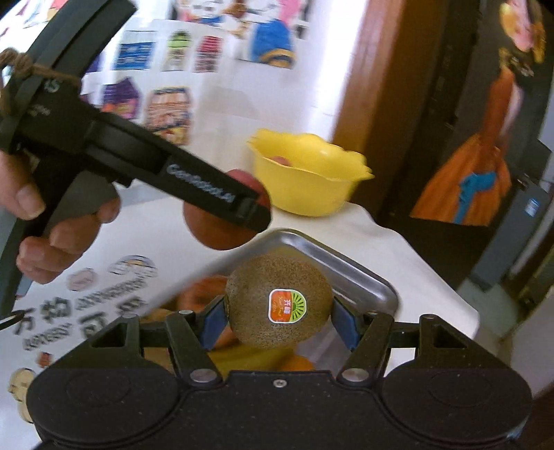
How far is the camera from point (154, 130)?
320 mm

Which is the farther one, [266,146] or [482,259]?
[482,259]

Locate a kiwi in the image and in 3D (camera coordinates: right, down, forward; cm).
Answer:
[277,305], at (-0.1, 3.1, 11.8)

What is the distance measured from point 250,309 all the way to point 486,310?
1853 mm

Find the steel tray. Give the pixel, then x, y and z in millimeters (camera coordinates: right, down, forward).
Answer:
[346, 263], at (89, 33, 333)

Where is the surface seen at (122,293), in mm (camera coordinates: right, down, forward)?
(-173, 61, 244)

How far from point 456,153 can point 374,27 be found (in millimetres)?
480

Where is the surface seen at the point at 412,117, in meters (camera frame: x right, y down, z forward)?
(0.327, -0.297, 0.527)

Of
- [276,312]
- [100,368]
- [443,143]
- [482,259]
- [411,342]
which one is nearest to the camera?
[100,368]

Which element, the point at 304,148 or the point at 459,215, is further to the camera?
the point at 459,215

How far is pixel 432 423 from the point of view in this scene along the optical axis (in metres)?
0.035

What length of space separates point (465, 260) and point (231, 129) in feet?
4.060

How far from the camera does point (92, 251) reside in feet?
0.909

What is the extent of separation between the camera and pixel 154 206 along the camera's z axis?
0.381 metres

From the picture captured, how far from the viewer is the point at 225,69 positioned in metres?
0.337

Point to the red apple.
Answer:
(215, 225)

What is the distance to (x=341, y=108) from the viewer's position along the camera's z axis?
0.461 meters

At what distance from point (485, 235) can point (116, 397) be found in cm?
140.5

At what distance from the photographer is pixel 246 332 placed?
0.392 ft

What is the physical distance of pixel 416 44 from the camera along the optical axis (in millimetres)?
369
